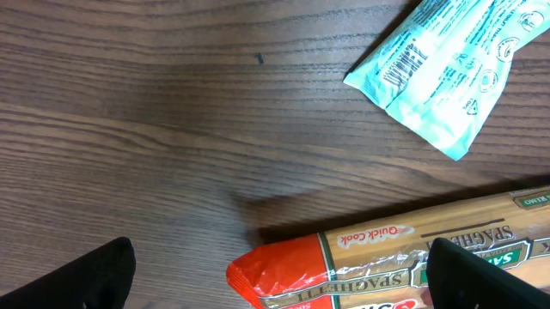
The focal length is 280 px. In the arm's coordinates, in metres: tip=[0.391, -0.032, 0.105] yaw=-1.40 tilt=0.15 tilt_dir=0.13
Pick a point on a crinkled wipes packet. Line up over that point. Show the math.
Crinkled wipes packet: pixel (432, 75)
Spot straight below the gripper: (274, 155)
Offset right in the picture ≈ 0.090 m
Offset up in the picture ≈ 0.058 m
Picture right, in the arm's axes = (cos(yaw), sin(yaw)) = (cos(-1.40), sin(-1.40)) = (0.170, -0.985)
Picture up, in the arm's axes = (-sin(yaw), cos(yaw)) = (0.985, 0.170)
Move = offset right · picture right + offset up · picture up = 0.090 · (0.170, -0.985) + 0.058 · (0.985, 0.170) = (0.072, -0.079) m
Target = tip + move = (0.391, -0.032) + (0.072, -0.079) = (0.463, -0.111) m
Length of the move = √(0.072² + (-0.079)²) = 0.107 m
Already lined up (within 0.02 m)? 0.107 ≥ 0.02, so no
